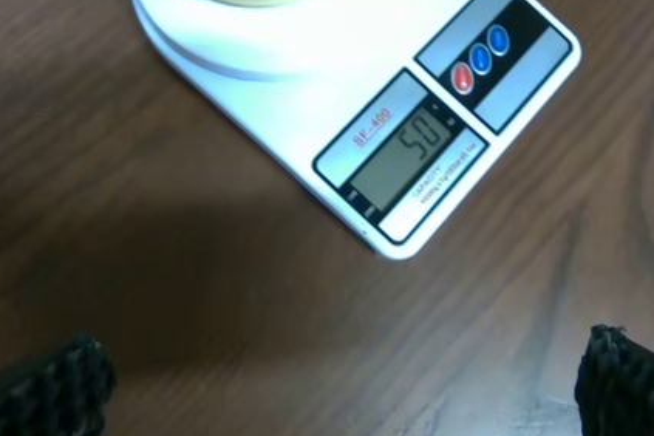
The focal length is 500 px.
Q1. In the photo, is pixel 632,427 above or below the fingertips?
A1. below

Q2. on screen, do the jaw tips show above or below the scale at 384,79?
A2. below

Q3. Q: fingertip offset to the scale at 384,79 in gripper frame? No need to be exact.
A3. 17 mm right, 13 mm up, 166 mm forward

